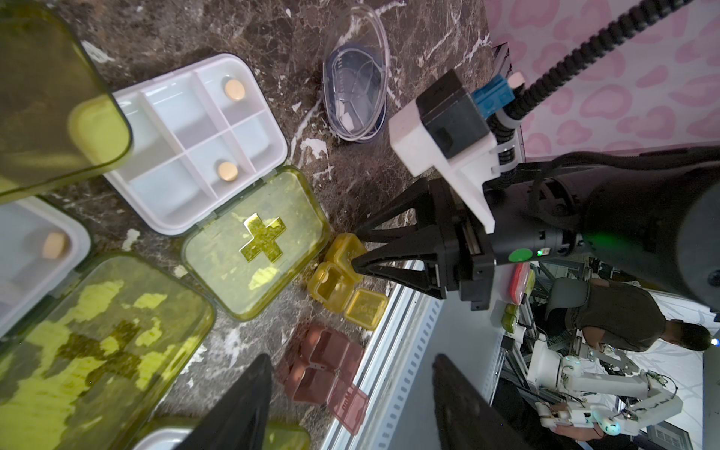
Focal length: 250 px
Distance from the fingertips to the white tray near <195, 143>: thirteen centimetres.
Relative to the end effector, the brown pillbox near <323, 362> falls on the left.
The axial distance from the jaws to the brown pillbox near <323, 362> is eight centimetres.
